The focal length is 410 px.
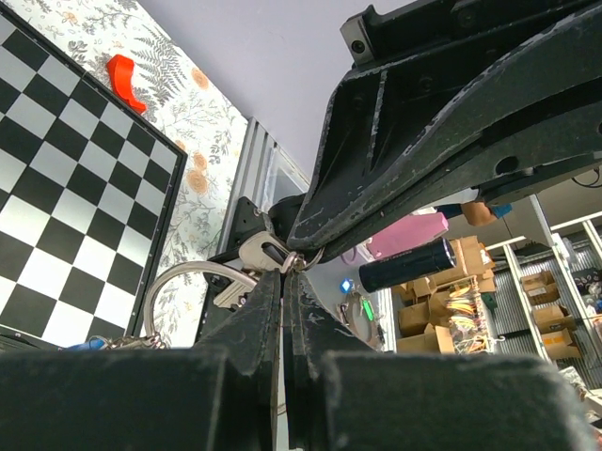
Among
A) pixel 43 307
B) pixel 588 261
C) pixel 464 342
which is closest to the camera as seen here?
pixel 43 307

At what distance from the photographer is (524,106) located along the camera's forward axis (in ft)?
0.43

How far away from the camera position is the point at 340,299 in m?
0.83

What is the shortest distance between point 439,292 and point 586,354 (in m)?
1.28

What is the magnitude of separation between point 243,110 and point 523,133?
711mm

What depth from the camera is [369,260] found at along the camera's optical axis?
1037mm

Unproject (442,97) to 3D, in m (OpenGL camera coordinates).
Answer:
(0.054, 0.049, -0.155)

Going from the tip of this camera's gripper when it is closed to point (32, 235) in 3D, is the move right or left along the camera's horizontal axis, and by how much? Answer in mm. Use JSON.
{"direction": "left", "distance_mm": 230}

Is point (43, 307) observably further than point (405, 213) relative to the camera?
Yes

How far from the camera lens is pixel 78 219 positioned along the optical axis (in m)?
0.39

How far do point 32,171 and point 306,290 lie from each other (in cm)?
36.0

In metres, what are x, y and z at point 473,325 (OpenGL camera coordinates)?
(1.405, -0.817, -3.297)

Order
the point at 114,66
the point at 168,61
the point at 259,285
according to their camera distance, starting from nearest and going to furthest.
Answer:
the point at 259,285, the point at 114,66, the point at 168,61

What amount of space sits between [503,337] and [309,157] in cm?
367.4

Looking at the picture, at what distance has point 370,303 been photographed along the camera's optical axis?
92.8 centimetres

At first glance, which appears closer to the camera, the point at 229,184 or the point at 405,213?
the point at 405,213

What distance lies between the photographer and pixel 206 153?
0.64 meters

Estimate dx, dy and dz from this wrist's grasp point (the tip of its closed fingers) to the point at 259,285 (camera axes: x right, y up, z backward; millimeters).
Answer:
(-8, 2, 27)

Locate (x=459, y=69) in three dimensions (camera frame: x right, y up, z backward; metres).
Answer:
(0.058, 0.057, -0.149)

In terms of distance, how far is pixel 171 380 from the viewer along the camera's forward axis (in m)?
0.03

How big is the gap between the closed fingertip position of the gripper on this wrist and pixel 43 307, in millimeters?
285

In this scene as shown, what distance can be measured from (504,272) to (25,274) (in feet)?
14.65

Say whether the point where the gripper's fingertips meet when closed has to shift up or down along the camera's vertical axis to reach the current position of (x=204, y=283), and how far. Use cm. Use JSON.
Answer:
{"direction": "down", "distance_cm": 5.6}

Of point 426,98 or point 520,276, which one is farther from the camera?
point 520,276

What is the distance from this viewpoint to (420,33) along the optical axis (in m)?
0.17

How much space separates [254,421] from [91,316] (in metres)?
0.37

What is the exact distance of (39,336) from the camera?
323 millimetres
